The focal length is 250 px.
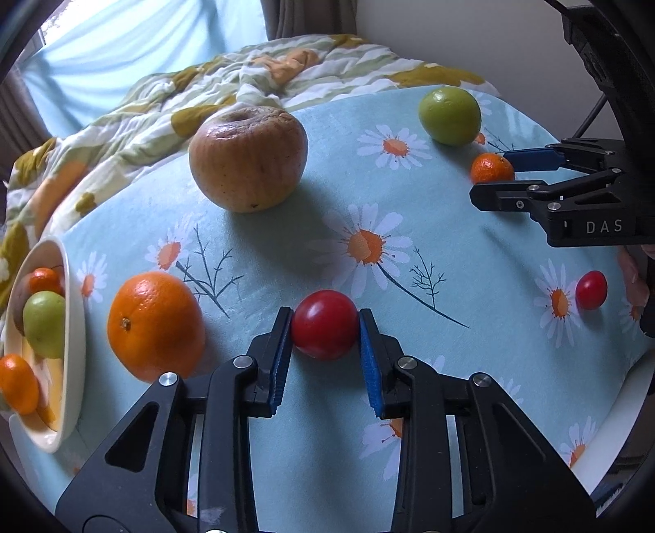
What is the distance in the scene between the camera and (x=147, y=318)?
8.8cm

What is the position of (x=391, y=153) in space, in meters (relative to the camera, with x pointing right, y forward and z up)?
(0.053, 0.187, 0.079)

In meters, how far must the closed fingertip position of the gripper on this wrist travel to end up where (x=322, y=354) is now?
0.029

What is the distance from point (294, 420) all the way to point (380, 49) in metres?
0.964

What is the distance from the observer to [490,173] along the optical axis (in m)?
0.145

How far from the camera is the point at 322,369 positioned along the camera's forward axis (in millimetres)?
118

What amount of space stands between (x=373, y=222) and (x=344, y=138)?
0.087 meters

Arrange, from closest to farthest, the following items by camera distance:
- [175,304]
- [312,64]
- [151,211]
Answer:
1. [175,304]
2. [151,211]
3. [312,64]

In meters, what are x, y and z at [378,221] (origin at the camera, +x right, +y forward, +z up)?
(0.034, 0.158, 0.019)

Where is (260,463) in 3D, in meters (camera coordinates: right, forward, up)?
(-0.034, 0.094, -0.111)

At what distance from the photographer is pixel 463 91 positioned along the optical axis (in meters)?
0.156

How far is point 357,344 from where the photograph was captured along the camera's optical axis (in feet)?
0.399

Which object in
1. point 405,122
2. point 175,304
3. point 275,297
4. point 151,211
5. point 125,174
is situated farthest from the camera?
point 125,174

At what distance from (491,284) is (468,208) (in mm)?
58

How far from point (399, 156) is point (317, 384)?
0.560 ft

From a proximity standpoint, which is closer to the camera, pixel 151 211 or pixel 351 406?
pixel 351 406

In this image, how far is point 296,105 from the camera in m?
0.552

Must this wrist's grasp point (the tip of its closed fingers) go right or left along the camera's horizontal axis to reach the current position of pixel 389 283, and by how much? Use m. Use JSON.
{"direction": "right", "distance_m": 0.036}

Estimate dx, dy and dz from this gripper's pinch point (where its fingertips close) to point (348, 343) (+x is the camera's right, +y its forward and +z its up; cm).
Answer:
(1.0, -2.4, -0.6)

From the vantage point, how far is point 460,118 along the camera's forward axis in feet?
0.516

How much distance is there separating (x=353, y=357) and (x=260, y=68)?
74.3 centimetres

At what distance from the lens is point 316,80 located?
617 mm

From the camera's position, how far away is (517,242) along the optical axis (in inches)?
5.76

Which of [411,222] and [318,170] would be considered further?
[318,170]

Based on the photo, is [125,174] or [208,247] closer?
[208,247]

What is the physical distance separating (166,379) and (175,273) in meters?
0.100

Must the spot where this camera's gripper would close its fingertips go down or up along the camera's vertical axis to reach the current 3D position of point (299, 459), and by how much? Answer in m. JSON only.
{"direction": "down", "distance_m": 0.071}
